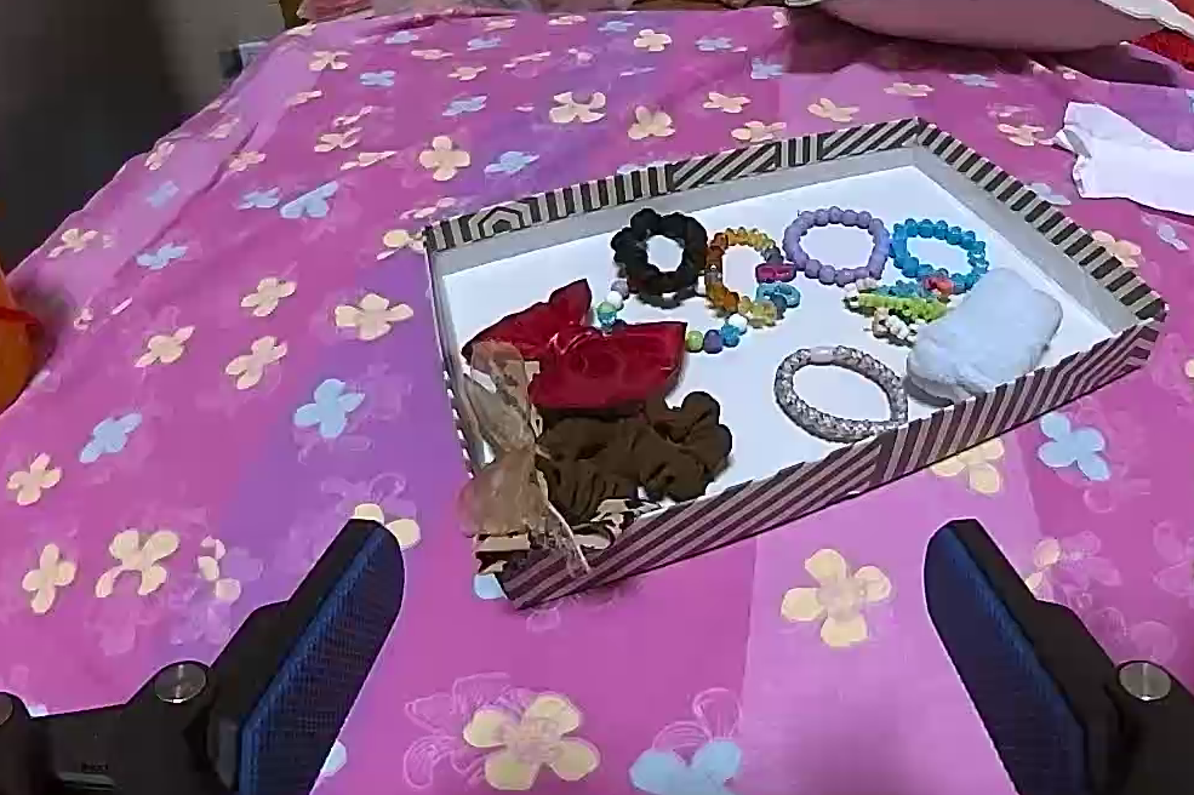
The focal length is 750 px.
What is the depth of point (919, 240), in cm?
41.9
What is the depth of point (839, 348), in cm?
34.2
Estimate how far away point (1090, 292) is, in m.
0.357
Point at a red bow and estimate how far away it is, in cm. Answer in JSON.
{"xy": [588, 367], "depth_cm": 31.5}
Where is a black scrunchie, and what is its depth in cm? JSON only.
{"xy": [655, 285], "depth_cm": 38.1}
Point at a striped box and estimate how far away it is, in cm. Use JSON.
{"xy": [675, 531], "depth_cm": 25.4}
